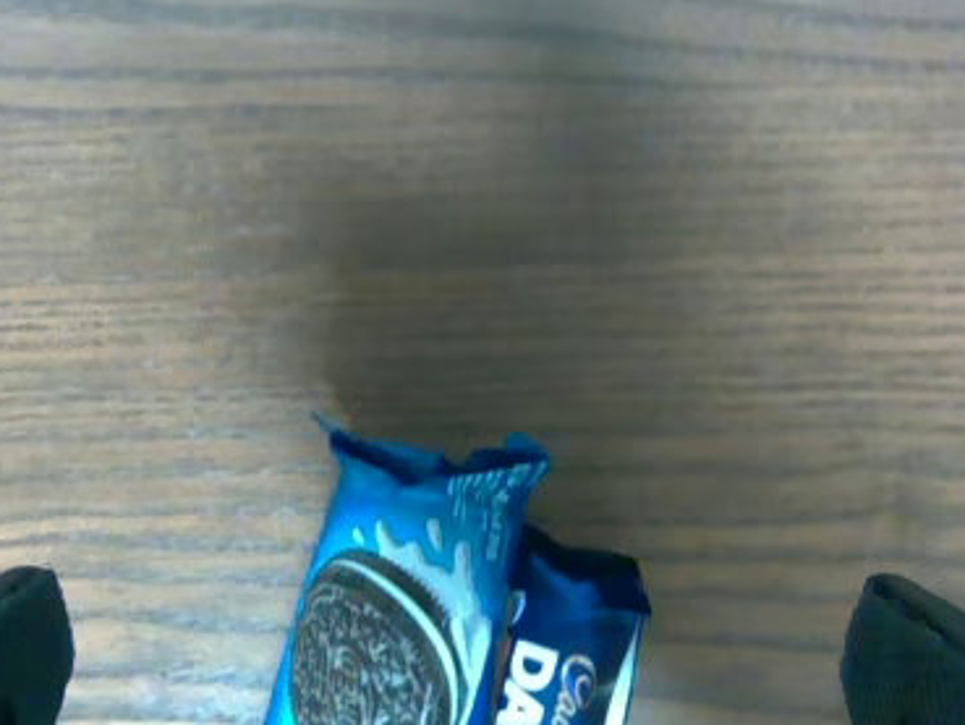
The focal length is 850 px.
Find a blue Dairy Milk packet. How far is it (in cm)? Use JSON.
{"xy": [377, 721], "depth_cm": 16.6}
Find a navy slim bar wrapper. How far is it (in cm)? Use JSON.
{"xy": [581, 600], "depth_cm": 18.9}
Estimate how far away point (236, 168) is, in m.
0.240
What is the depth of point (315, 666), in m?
0.173
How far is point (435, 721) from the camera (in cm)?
16.8
